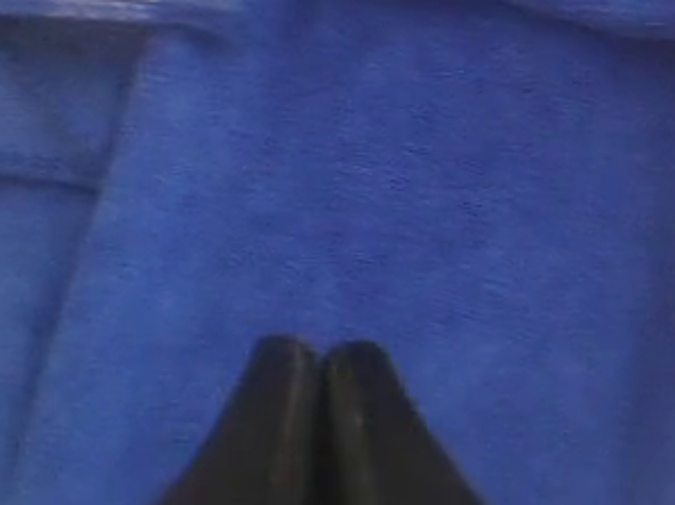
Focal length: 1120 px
Question: Roughly how far is the spot at pixel <78, 28> from the spot at pixel <139, 333> in the actual scene?
Answer: 8 cm

Question: Say which is nearer to the lens: the spot at pixel <246, 449> or the spot at pixel <78, 28>.
Answer: the spot at pixel <246, 449>

Question: Can you tell how far the spot at pixel <12, 449> is from the camera?
Answer: 28 cm

Question: From where this photo was taken, how far away is the spot at pixel <139, 333>?
Answer: 27 cm

Question: Say whether the spot at pixel <123, 76> is located less than 20 cm from the camera that shot this.
Answer: no

Question: What's the depth of the spot at pixel <82, 387> in this frame?
Answer: 27 cm

Question: How far off is the spot at pixel <582, 153> from whoever took this picture?
Answer: 24 cm

